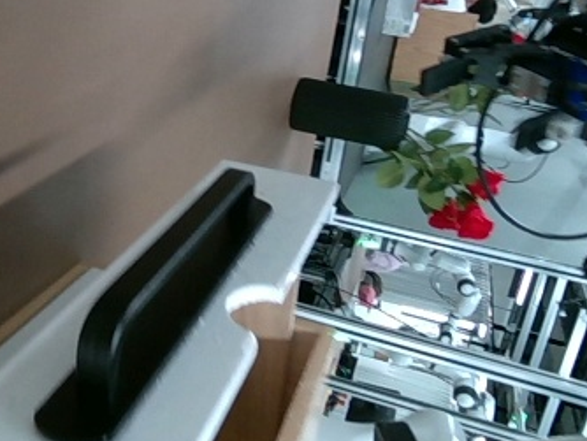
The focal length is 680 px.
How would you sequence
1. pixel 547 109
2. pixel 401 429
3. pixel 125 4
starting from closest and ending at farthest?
pixel 401 429, pixel 125 4, pixel 547 109

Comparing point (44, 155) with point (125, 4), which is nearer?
point (44, 155)

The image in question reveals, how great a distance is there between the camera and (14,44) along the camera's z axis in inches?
14.91

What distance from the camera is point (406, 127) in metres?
1.031

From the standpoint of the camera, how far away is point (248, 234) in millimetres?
346

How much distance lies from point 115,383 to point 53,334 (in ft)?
0.186

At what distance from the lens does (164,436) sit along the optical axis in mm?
234

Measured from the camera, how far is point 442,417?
3.448 feet

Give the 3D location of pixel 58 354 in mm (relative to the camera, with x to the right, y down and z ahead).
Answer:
(-92, 52, 262)

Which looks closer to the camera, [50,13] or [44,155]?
[50,13]

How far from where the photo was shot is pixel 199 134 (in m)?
0.753

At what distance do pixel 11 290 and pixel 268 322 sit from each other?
0.593 ft

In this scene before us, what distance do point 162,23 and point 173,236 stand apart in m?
0.352

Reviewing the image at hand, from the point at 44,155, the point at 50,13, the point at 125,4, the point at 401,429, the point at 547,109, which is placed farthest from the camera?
the point at 547,109

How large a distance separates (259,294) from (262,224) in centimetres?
5.7

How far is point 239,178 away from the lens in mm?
337

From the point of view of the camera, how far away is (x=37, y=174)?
0.441 m

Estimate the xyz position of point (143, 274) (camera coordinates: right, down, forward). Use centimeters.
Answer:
(-5.6, 2.0, 25.2)

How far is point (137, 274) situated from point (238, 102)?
65.0 cm

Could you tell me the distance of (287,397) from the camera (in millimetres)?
515

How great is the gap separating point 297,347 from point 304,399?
77 millimetres

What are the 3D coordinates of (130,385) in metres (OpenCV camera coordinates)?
(-0.059, 0.059, 0.243)
